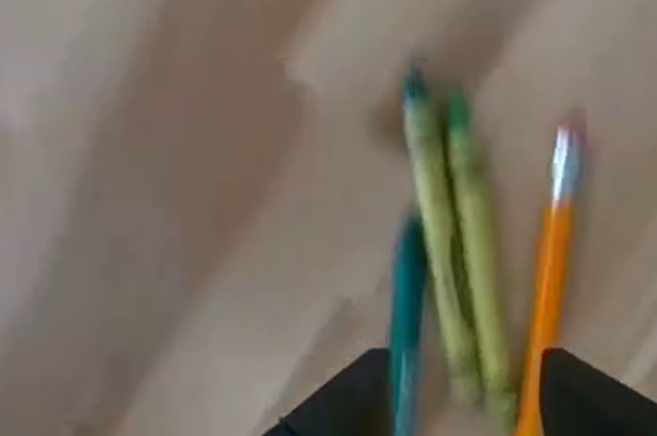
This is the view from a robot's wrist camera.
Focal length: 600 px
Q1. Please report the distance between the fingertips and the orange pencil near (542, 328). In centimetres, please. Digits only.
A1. 6.3

